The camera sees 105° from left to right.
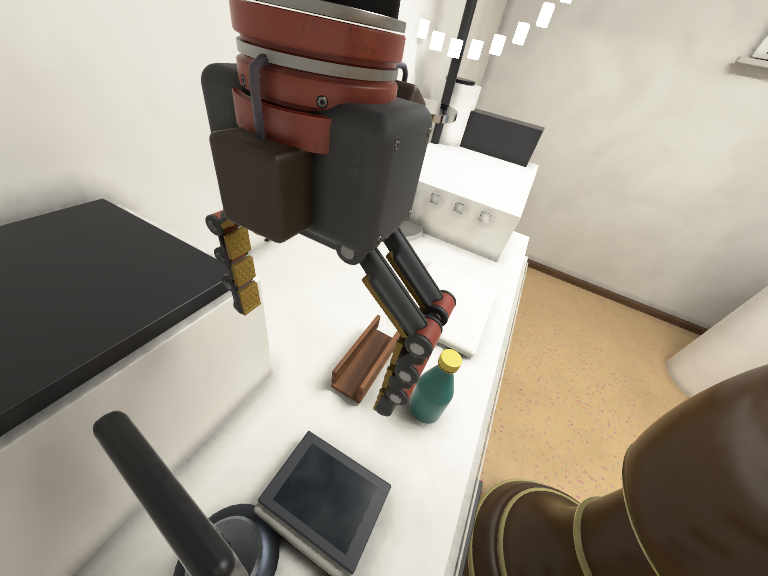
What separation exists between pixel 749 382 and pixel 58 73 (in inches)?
41.46

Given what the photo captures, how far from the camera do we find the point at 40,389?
0.223 metres

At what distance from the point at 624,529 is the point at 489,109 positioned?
7.872 ft

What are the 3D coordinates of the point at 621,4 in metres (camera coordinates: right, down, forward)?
(1.315, -1.569, 1.636)

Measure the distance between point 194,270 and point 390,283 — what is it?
30.0 cm

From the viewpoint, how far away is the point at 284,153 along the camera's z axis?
10.3 centimetres

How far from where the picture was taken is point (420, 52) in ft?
3.668

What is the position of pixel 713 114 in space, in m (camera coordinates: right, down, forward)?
(1.887, -0.994, 1.693)

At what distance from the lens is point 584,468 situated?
4.431 ft

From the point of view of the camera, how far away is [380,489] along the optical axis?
394mm

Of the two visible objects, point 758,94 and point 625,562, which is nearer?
point 625,562

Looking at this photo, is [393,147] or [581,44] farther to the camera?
[581,44]

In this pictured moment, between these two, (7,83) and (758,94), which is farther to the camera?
(758,94)

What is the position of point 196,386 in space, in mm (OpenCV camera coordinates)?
(-228, 120, 359)

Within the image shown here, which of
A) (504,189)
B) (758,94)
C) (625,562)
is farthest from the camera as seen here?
(758,94)

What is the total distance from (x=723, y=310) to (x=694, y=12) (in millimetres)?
1921

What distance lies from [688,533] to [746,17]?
7.935 feet

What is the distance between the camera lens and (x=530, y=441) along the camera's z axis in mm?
1404

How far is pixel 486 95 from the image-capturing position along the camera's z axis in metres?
2.132

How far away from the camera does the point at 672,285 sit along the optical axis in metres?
2.223

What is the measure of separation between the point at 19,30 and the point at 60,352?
1.160 feet

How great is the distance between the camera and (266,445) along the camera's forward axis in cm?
43.6

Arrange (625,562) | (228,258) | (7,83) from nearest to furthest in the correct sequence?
(228,258)
(7,83)
(625,562)
